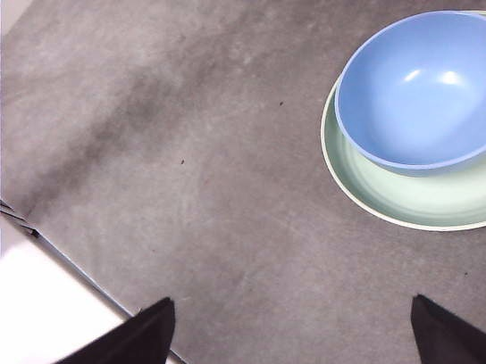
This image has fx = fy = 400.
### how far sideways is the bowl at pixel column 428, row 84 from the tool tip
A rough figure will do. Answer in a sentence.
In the left-right direction, the bowl at pixel column 428, row 84 is displaced from the claw by 12 centimeters to the right.

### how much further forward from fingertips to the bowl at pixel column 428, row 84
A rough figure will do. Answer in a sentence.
For the fingertips to be even with the bowl at pixel column 428, row 84, the arm must advance 28 centimeters.

